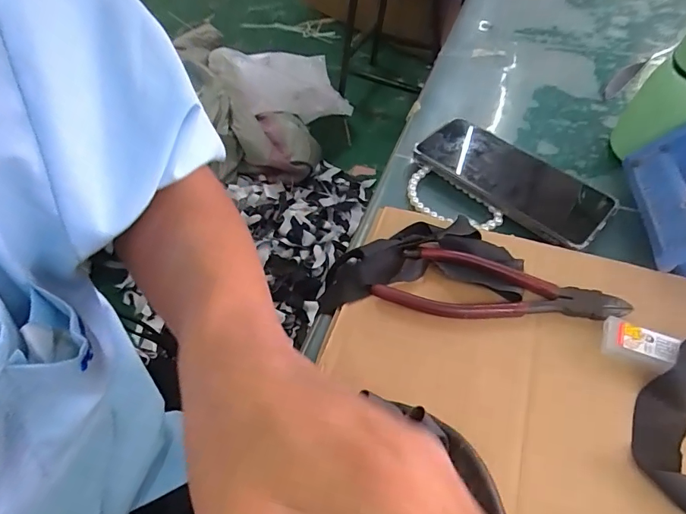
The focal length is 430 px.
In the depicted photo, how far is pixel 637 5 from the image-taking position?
2.002 feet

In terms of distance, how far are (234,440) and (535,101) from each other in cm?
47.8

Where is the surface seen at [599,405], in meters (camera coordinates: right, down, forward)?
(0.154, 0.089, 0.260)

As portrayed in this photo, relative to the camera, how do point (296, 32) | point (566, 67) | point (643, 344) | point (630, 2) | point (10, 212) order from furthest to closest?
point (296, 32), point (630, 2), point (566, 67), point (643, 344), point (10, 212)

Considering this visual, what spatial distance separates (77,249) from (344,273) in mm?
175

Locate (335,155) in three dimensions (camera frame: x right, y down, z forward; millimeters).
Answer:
(-26, -372, 1585)

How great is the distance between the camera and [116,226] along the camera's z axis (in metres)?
0.219

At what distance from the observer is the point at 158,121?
22.1 centimetres

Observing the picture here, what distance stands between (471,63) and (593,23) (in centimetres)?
22.6

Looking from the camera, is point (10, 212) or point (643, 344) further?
point (643, 344)

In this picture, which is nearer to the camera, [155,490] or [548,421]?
[548,421]

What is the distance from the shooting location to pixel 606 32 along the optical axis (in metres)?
0.568

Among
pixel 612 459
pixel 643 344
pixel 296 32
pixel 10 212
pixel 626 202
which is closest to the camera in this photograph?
pixel 10 212

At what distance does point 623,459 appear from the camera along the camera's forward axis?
24.4 centimetres

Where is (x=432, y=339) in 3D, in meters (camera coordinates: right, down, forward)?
(0.060, 0.055, 0.289)

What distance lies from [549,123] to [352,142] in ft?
3.955

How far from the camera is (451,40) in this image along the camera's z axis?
57.5cm

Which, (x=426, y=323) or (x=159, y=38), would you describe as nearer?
(x=159, y=38)

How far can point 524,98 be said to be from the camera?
1.580 feet

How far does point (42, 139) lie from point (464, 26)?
571 mm

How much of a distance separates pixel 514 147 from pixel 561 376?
226 millimetres

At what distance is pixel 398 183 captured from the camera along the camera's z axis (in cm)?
39.5

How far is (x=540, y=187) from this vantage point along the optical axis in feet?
1.171
